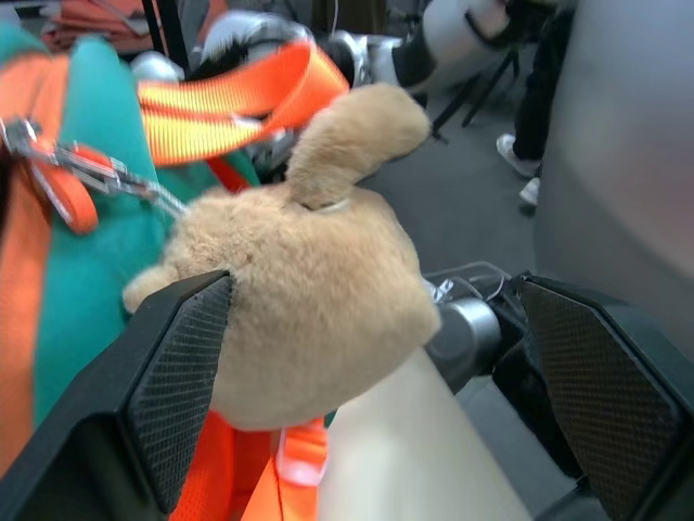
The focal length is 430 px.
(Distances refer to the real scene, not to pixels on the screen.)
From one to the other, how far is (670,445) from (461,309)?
1.279 feet

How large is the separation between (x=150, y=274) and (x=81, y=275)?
0.015 meters

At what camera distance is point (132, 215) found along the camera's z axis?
10.9 centimetres

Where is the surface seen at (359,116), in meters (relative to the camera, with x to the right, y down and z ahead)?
(0.003, -0.040, 0.116)

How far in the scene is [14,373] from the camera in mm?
88

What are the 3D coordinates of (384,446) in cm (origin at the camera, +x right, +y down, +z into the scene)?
(2.7, 13.5, 31.2)

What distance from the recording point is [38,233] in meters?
0.098

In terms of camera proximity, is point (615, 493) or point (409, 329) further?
point (409, 329)

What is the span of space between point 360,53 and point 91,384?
0.349m

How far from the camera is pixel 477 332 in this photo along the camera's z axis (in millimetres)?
429

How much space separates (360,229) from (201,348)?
5.4 centimetres

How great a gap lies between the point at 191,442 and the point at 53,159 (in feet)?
0.235

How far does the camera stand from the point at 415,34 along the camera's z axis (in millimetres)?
351

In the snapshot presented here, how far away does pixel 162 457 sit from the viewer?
0.218 ft

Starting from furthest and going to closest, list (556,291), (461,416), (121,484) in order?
(461,416)
(556,291)
(121,484)

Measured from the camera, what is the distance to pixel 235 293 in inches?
4.19

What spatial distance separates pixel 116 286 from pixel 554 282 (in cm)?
10.4

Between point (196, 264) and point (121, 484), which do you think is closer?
point (121, 484)

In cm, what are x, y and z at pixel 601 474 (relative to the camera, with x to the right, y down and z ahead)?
(4.4, 3.7, 7.3)

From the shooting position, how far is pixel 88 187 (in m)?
0.104

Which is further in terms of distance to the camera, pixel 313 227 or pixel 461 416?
pixel 461 416

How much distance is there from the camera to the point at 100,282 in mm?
101

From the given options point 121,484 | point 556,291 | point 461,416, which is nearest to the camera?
point 121,484
